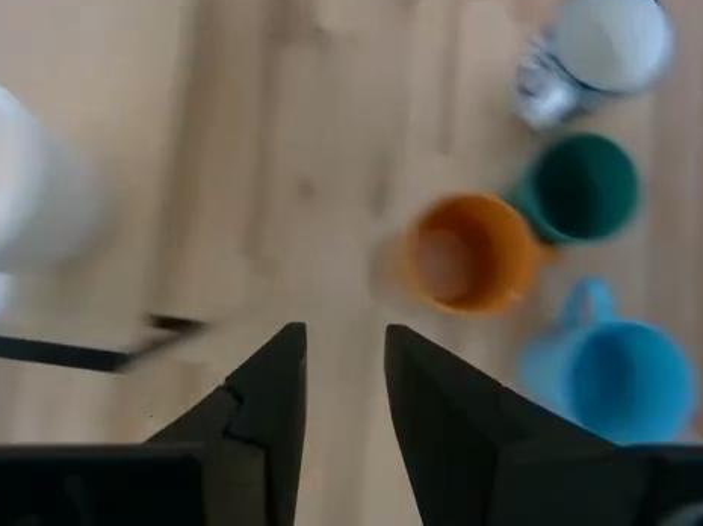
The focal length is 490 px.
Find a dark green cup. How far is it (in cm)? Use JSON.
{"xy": [575, 195], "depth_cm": 39.9}
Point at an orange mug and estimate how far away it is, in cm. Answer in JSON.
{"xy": [473, 259], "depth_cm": 42.2}
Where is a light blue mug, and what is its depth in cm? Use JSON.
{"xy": [608, 374], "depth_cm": 40.0}
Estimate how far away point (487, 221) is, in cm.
37.0
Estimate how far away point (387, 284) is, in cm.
42.9
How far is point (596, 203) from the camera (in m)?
0.375
